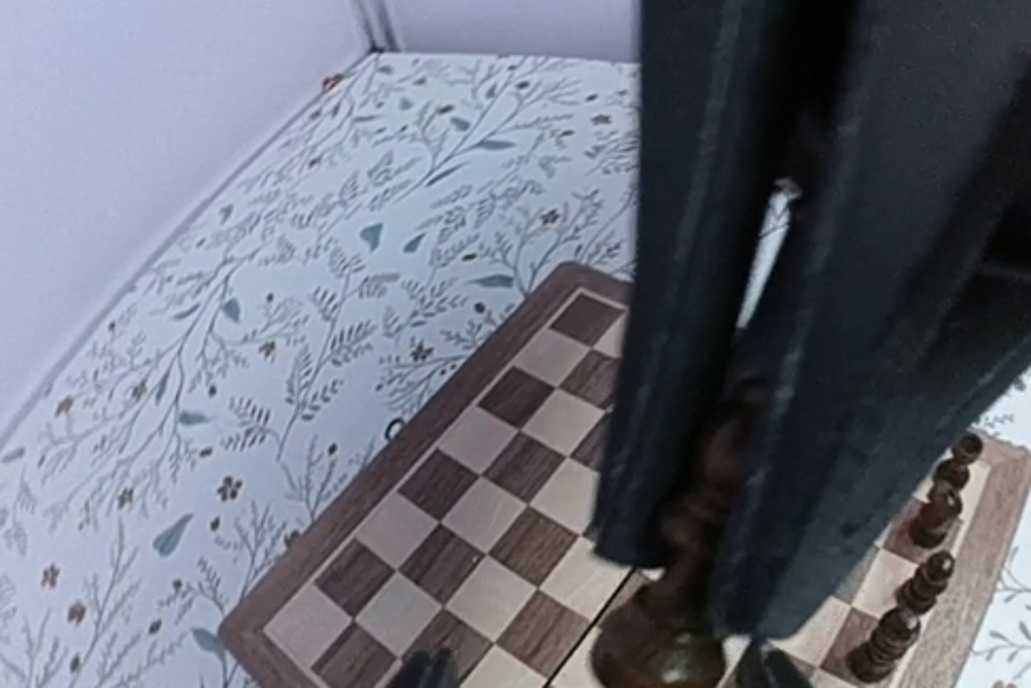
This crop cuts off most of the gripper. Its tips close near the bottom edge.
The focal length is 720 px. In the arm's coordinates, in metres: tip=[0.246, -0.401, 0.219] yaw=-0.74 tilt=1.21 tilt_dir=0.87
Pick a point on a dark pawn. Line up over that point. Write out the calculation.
Dark pawn: pixel (930, 587)
Going straight down, the gripper lands at: (598, 683)
Offset right in the image ≈ 0.111 m
Offset up in the image ≈ 0.069 m
Image right, in the arm's axes = (cos(yaw), sin(yaw)) = (cos(-0.74), sin(-0.74)) = (0.738, -0.674)
Image up, in the arm's axes = (-sin(yaw), cos(yaw)) = (0.674, 0.738)
Move = offset right × image right + offset up × image up = 0.111 × (0.738, -0.674) + 0.069 × (0.674, 0.738) = (0.128, -0.024) m
Target = tip + move = (0.246, -0.401) + (0.128, -0.024) = (0.374, -0.425) m
Distance to move = √(0.128² + (-0.024)²) = 0.130 m
Already lined up (within 0.02 m)? 0.130 ≥ 0.02, so no
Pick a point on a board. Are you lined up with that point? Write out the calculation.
Board: pixel (455, 548)
Going straight down, the gripper lands at: (598, 683)
Offset right in the image ≈ -0.085 m
Offset up in the image ≈ 0.114 m
Image right, in the arm's axes = (cos(yaw), sin(yaw)) = (cos(-0.74), sin(-0.74)) = (0.738, -0.674)
Image up, in the arm's axes = (-sin(yaw), cos(yaw)) = (0.674, 0.738)
Move = offset right × image right + offset up × image up = -0.085 × (0.738, -0.674) + 0.114 × (0.674, 0.738) = (0.014, 0.141) m
Target = tip + move = (0.246, -0.401) + (0.014, 0.141) = (0.260, -0.260) m
Distance to move = √(0.014² + 0.141²) = 0.142 m
Lined up (within 0.02 m)? 0.142 ≥ 0.02, so no
